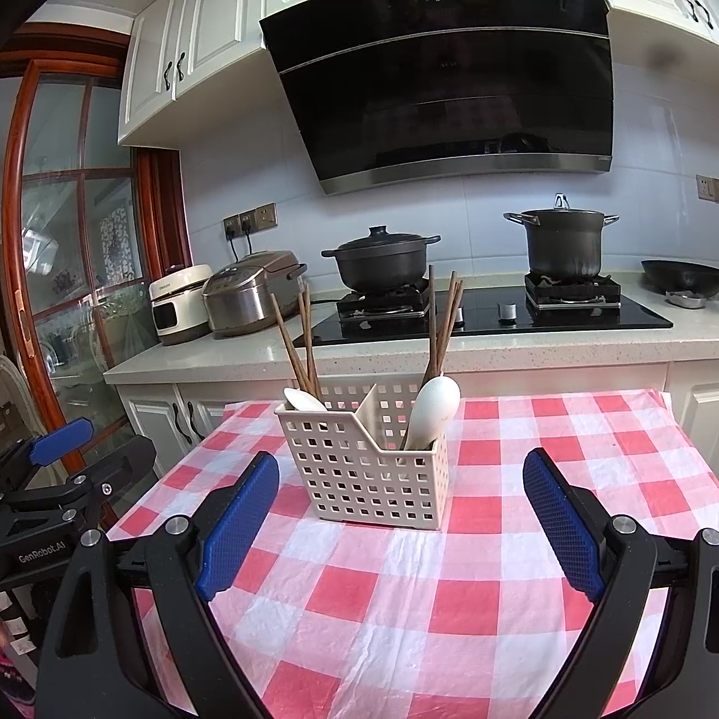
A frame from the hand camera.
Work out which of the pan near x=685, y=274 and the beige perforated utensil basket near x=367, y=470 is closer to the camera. The beige perforated utensil basket
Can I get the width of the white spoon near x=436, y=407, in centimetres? 3.2 centimetres
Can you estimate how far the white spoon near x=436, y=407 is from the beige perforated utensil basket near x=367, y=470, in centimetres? 9.2 centimetres
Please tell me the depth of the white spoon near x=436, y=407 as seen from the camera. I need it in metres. 0.282 metres
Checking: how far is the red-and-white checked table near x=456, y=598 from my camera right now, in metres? 0.243 metres
